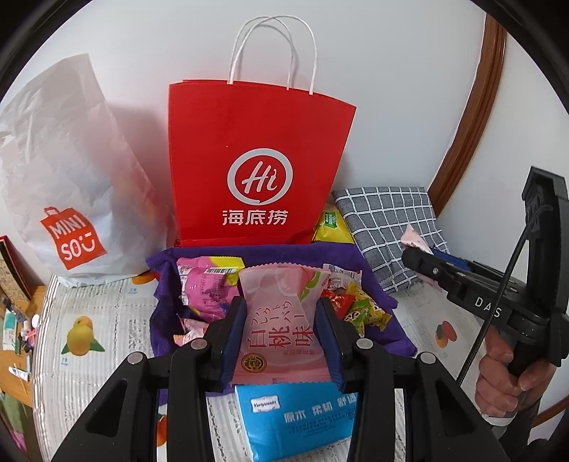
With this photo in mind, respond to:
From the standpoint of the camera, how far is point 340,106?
0.734 feet

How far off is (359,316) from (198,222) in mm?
255

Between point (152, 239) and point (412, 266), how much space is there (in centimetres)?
32.3

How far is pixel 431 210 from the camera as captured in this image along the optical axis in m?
0.519

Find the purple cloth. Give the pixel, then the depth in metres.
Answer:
[354,256], 0.385 metres

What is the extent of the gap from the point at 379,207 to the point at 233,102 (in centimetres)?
37.8

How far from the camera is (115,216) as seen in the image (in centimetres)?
20.1

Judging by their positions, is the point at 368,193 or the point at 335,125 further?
the point at 368,193

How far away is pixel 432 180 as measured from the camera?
53.8cm

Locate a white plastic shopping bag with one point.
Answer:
[60, 171]

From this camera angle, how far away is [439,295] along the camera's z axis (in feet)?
1.300

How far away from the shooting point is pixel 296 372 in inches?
3.52

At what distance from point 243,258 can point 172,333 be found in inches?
6.42

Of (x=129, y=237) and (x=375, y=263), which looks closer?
(x=129, y=237)

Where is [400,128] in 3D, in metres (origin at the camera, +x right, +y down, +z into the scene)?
(0.268, -0.266, 0.382)

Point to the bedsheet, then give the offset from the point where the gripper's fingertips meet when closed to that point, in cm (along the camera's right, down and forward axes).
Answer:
(104,320), offset (-25.6, 7.2, 9.6)

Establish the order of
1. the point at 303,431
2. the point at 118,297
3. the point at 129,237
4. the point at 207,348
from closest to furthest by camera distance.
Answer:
1. the point at 207,348
2. the point at 303,431
3. the point at 129,237
4. the point at 118,297

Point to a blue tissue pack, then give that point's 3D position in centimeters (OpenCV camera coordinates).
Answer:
[294,416], at (1.3, 15.8, 15.9)

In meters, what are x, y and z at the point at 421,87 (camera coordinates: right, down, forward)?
(0.308, -0.350, 0.306)

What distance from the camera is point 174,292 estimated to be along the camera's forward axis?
0.879 ft

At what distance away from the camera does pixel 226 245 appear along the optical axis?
1.100ft

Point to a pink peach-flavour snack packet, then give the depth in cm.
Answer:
(281, 329), 10.0 cm

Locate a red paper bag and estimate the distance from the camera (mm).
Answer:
(259, 163), 252 mm
